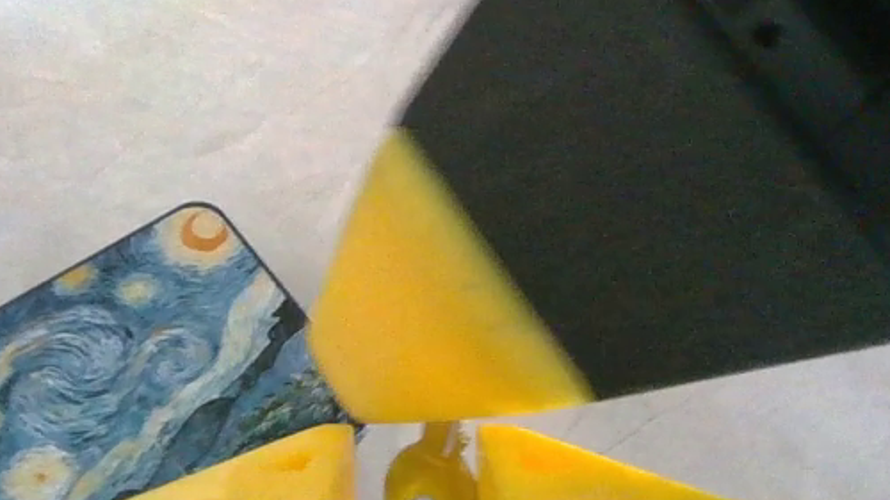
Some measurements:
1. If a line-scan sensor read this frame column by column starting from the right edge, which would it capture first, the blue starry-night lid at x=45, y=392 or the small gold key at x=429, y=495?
the small gold key
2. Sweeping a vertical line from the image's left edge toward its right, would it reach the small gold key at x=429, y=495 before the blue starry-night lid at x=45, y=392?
no
